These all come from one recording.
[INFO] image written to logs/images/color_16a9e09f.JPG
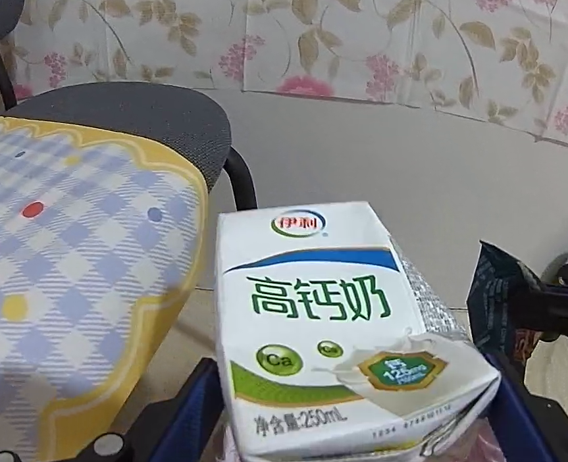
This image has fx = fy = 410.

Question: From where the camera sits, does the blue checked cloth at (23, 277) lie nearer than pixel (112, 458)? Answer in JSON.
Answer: {"answer": false}

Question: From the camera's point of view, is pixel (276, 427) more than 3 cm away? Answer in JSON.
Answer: {"answer": true}

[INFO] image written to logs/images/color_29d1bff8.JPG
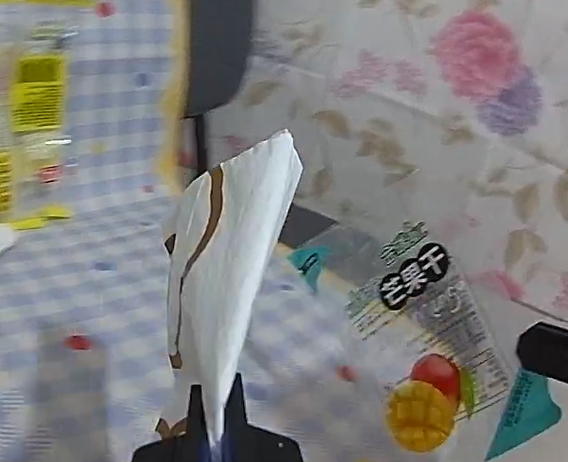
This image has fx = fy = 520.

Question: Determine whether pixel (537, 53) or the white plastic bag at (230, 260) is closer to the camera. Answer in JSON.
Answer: {"answer": "white plastic bag at (230, 260)"}

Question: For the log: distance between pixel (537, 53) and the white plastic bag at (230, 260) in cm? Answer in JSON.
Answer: {"answer_cm": 58.2}

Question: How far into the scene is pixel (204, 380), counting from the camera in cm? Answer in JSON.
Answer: {"answer_cm": 11.0}

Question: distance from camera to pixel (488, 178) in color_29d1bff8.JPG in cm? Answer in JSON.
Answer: {"answer_cm": 62.6}

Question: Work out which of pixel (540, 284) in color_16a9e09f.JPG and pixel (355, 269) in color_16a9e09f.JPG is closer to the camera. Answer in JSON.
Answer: {"answer": "pixel (355, 269) in color_16a9e09f.JPG"}

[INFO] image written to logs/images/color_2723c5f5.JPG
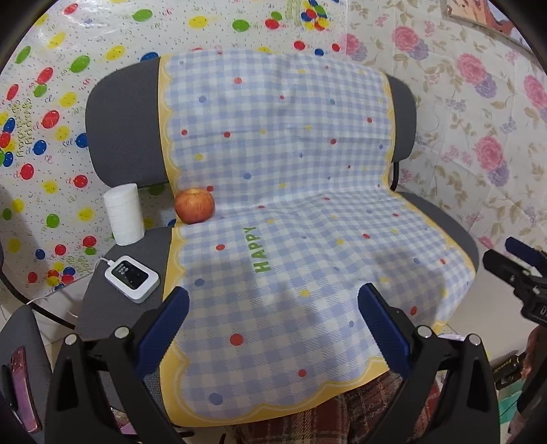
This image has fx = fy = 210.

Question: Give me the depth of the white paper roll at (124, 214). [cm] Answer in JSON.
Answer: {"answer_cm": 31.6}

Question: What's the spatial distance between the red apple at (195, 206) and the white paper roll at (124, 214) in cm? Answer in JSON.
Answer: {"answer_cm": 14.1}

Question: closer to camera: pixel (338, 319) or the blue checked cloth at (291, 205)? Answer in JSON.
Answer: {"answer": "pixel (338, 319)"}

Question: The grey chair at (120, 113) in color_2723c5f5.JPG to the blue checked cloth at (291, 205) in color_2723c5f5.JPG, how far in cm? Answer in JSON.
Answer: {"answer_cm": 42.6}

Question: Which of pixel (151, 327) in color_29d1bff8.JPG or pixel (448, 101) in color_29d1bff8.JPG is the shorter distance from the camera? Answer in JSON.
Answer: {"answer": "pixel (151, 327) in color_29d1bff8.JPG"}

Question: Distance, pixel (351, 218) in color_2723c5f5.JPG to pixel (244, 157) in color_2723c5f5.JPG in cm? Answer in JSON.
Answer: {"answer_cm": 25.0}

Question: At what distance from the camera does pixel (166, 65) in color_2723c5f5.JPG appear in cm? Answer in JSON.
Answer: {"answer_cm": 27.9}

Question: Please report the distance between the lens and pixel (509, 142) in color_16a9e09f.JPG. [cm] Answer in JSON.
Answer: {"answer_cm": 53.8}

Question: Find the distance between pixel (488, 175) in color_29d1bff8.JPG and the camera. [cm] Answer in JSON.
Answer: {"answer_cm": 62.5}

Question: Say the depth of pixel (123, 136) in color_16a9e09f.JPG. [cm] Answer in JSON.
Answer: {"answer_cm": 28.8}

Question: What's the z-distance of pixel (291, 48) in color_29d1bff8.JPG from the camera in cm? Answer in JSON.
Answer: {"answer_cm": 66.0}

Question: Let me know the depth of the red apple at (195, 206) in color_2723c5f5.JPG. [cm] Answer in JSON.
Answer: {"answer_cm": 37.8}

